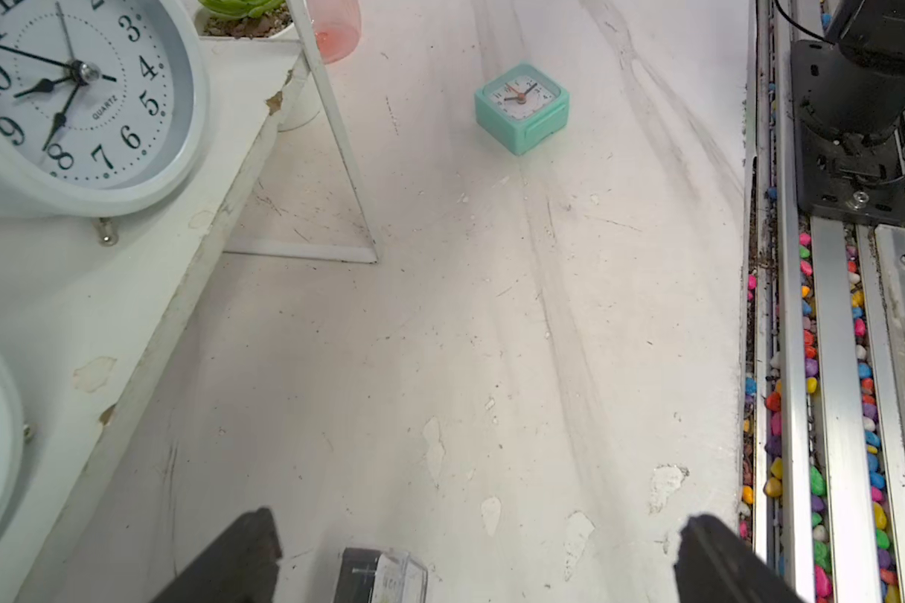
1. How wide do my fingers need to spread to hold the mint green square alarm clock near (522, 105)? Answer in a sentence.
A gripper closing on the mint green square alarm clock near (522, 105) needs an opening of about 71 millimetres.
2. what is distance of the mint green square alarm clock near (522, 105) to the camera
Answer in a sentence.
The scene depth at the mint green square alarm clock near (522, 105) is 421 millimetres.
